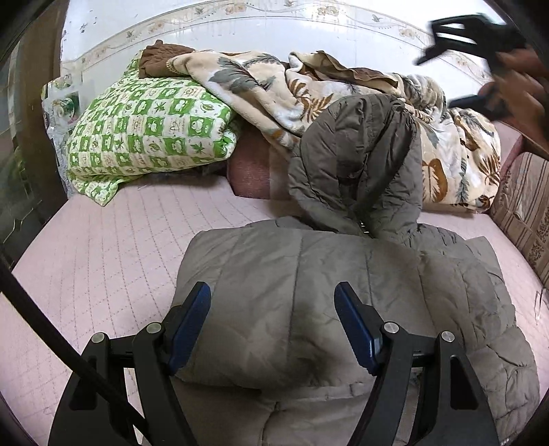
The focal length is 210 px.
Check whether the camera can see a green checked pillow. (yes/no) Yes
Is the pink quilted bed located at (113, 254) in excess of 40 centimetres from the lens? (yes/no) No
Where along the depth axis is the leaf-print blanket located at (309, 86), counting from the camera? 39.8 centimetres
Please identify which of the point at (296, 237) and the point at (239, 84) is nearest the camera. The point at (296, 237)
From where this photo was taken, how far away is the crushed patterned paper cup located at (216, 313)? No crushed patterned paper cup visible
